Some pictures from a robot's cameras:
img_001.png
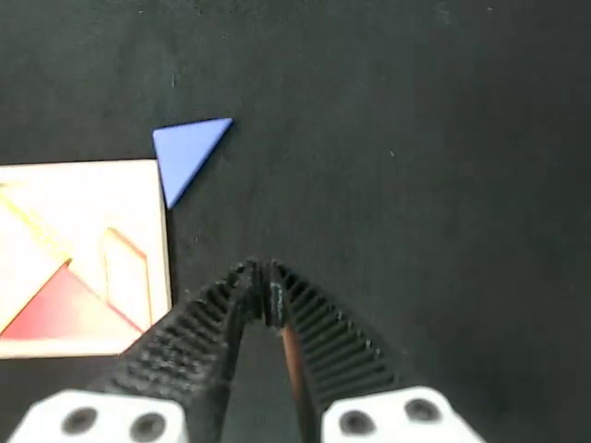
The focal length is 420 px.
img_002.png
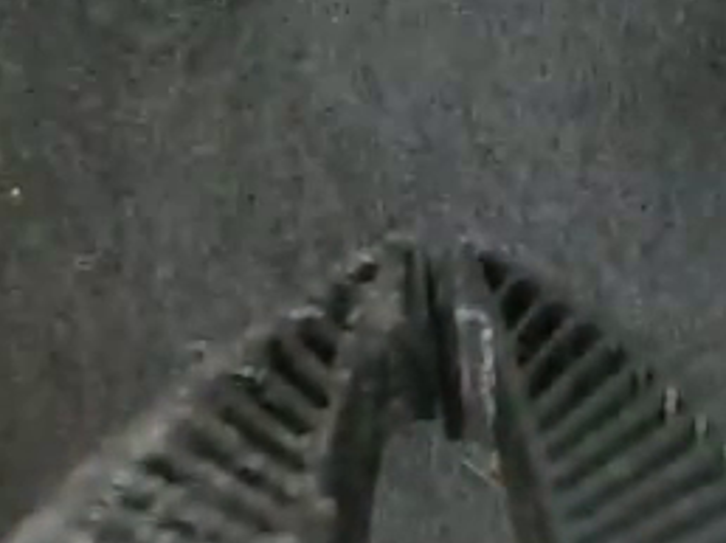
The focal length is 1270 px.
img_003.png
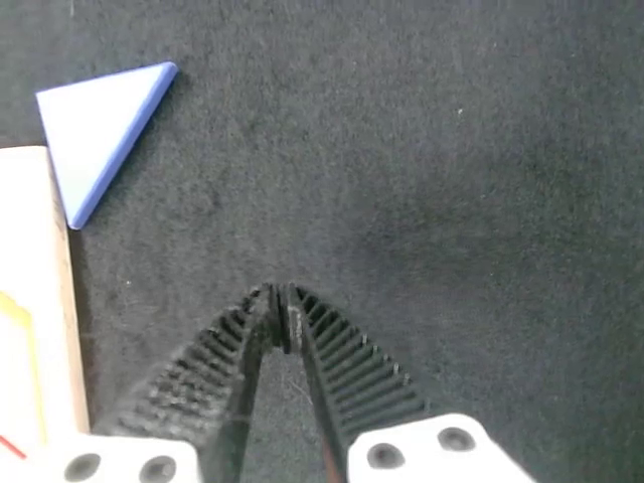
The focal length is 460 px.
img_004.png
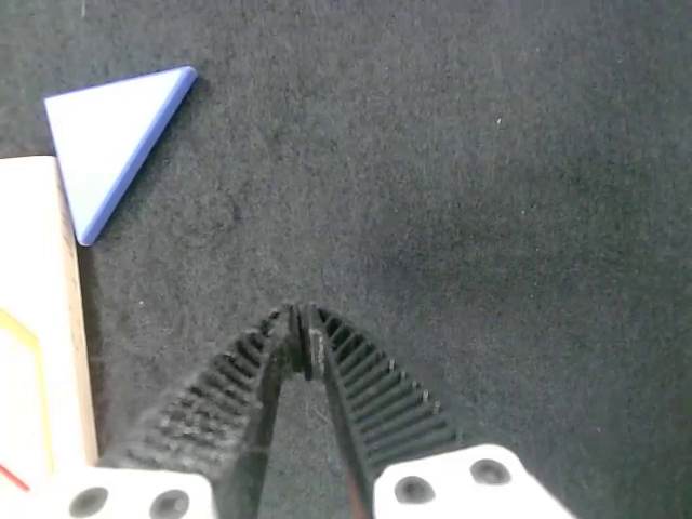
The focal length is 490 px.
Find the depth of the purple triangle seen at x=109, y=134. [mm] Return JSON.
{"estimate_mm": 158}
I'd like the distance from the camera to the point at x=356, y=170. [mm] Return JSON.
{"estimate_mm": 164}
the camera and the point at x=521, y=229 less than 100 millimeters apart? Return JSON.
{"estimate": false}
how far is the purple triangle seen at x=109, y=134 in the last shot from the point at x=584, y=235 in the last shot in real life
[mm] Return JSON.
{"estimate_mm": 157}
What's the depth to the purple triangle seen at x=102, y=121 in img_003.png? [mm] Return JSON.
{"estimate_mm": 157}
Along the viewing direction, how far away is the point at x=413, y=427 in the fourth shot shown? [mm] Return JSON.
{"estimate_mm": 87}
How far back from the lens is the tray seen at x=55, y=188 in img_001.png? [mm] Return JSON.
{"estimate_mm": 266}
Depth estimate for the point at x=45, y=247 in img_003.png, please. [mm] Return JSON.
{"estimate_mm": 162}
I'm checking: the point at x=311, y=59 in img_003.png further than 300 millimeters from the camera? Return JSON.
{"estimate": false}
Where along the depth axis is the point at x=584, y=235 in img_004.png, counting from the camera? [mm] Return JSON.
{"estimate_mm": 163}
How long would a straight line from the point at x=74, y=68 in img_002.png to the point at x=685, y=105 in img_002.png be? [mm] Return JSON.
{"estimate_mm": 81}
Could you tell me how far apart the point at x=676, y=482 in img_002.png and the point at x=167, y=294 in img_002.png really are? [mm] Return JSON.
{"estimate_mm": 96}
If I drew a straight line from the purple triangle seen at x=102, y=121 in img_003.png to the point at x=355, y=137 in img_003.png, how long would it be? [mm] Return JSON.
{"estimate_mm": 88}
